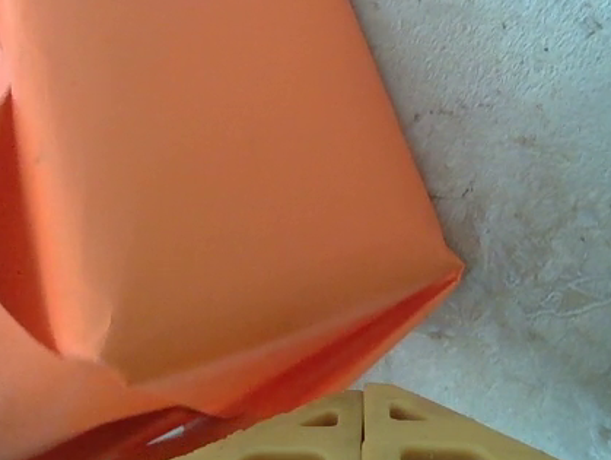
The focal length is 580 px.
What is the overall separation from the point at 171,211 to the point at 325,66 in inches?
1.67

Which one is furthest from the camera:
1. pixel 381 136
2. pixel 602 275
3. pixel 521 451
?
pixel 381 136

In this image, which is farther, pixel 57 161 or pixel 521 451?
pixel 57 161

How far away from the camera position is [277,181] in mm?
99

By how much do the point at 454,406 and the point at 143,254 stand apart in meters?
0.071

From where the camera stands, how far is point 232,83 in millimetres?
104

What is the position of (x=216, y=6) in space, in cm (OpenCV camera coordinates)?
(-1.7, -4.2, 10.9)

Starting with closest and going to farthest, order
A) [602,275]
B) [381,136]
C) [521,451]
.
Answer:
[521,451]
[602,275]
[381,136]

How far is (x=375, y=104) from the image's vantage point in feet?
0.371

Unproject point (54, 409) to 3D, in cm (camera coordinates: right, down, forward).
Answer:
(-3.9, 2.8, 9.4)

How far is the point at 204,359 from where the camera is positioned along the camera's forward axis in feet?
0.291

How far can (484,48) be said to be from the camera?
0.336 ft

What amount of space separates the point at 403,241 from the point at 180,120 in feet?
0.144

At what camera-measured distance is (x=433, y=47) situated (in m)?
0.112

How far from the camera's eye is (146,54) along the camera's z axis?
0.334ft

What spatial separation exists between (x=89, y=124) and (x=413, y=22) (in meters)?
0.065

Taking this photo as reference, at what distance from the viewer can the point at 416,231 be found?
0.104 meters

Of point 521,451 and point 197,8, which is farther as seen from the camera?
point 197,8

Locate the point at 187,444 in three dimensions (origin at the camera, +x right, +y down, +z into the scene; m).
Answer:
(-0.021, 0.039, 0.110)

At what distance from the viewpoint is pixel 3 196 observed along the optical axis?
10.5 centimetres

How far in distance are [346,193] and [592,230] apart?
0.042m
